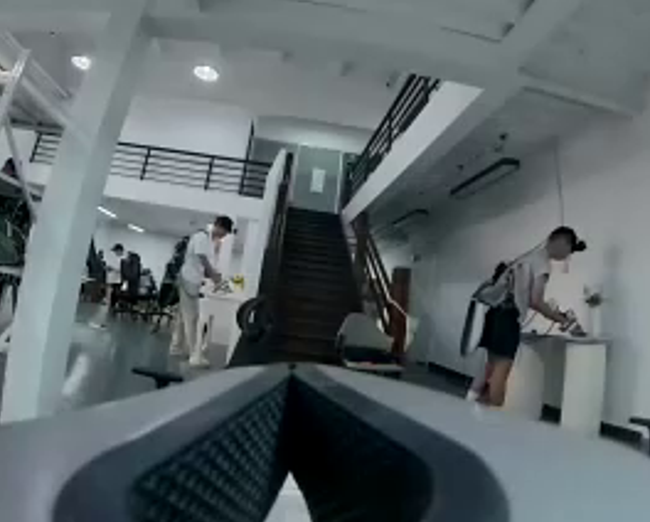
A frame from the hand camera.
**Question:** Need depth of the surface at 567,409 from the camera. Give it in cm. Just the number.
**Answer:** 241.8

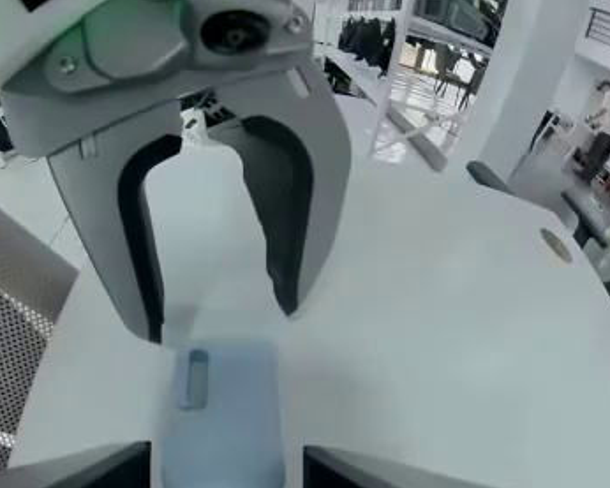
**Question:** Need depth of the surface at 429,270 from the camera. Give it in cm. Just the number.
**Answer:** 21.3

